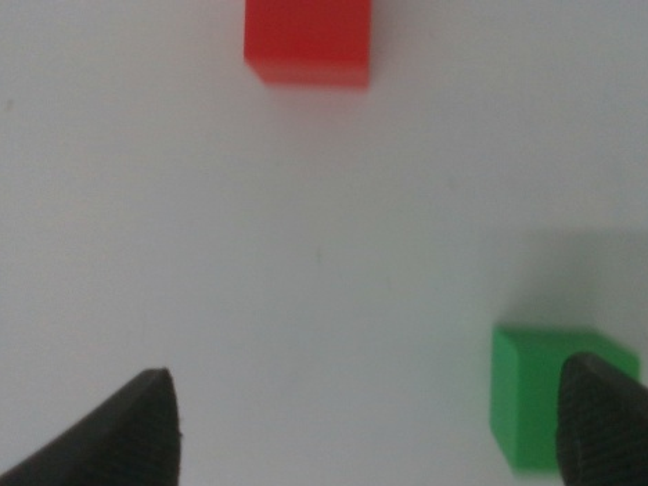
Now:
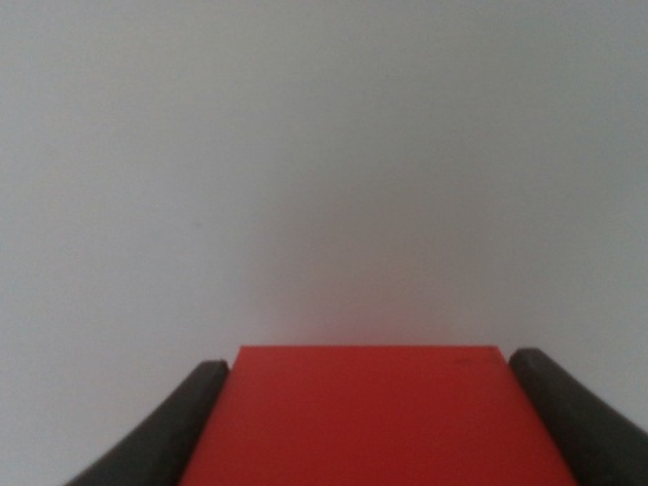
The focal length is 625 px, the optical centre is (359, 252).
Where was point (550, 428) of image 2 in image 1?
on the gripper
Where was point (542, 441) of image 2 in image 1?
on the gripper
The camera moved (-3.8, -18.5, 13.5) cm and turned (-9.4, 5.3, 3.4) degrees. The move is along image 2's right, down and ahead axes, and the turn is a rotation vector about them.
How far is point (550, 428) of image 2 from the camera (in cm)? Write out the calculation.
Match in image 1: it moves with the camera, so can't triangulate
Depth ≈ 9.8 cm
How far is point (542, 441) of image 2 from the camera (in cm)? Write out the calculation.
Match in image 1: it moves with the camera, so can't triangulate
Depth ≈ 9.8 cm
